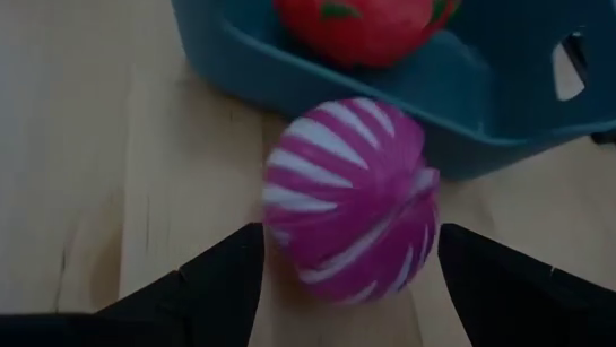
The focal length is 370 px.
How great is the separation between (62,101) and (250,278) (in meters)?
0.090

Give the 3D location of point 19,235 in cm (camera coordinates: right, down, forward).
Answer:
(-8.0, 1.7, 10.2)

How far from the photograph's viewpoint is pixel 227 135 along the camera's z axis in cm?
13.3

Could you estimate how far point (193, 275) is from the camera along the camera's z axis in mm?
73

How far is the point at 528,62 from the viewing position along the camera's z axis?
0.160 metres

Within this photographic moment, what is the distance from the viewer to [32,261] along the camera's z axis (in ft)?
0.330

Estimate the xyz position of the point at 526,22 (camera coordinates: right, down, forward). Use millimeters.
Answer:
(97, -67, 160)

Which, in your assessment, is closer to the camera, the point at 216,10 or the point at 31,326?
the point at 31,326

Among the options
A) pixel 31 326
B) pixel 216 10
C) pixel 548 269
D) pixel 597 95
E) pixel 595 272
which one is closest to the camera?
pixel 31 326

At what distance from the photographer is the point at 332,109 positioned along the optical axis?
0.099 metres

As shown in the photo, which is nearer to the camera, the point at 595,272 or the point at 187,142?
the point at 187,142

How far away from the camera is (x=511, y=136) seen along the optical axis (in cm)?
15.3

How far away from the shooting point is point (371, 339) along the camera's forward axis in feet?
0.374

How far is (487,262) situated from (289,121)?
88 millimetres

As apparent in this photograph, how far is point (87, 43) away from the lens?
5.34 inches

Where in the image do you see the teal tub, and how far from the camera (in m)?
[486,97], 0.174 m

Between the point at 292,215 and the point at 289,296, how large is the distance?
0.035 meters

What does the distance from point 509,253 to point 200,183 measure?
0.093 m
